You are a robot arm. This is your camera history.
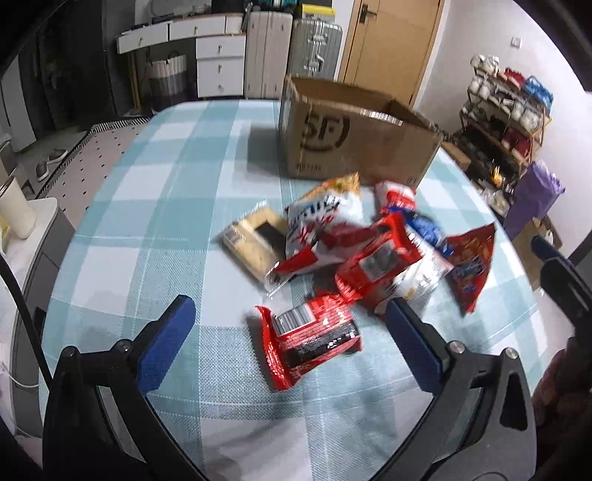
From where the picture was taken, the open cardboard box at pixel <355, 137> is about 24.2 centimeters away.
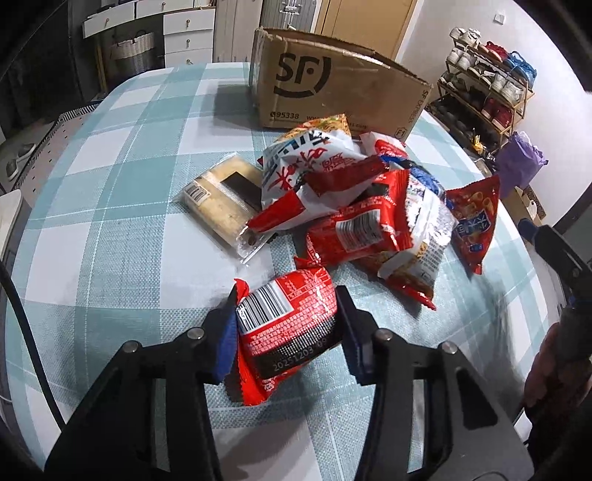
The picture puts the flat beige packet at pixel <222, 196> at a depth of 15.5 centimeters.
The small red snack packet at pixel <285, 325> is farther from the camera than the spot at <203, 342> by 2.6 centimeters.
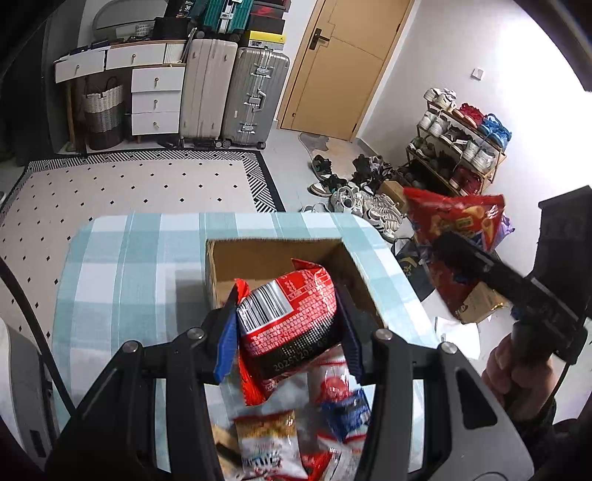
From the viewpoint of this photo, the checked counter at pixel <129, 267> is 30.7 centimeters away.
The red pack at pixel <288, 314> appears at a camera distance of 9.6 centimeters.
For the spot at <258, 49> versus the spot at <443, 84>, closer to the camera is the spot at <258, 49>.
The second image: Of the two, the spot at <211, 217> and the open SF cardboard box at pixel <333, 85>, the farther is the open SF cardboard box at pixel <333, 85>.
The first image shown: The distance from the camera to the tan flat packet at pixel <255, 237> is 20.6 centimeters.
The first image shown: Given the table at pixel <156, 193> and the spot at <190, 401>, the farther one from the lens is the table at pixel <156, 193>.
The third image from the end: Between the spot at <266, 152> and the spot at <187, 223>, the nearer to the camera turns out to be the spot at <187, 223>.
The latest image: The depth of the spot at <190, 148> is 139.8 centimeters.
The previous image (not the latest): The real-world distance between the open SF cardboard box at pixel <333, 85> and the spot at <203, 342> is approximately 24.0 centimeters.
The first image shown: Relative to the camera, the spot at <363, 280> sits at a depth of 16.9 centimeters.
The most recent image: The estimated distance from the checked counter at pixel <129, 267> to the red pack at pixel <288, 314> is 33.9 centimeters.
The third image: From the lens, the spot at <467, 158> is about 105.4 centimeters away.
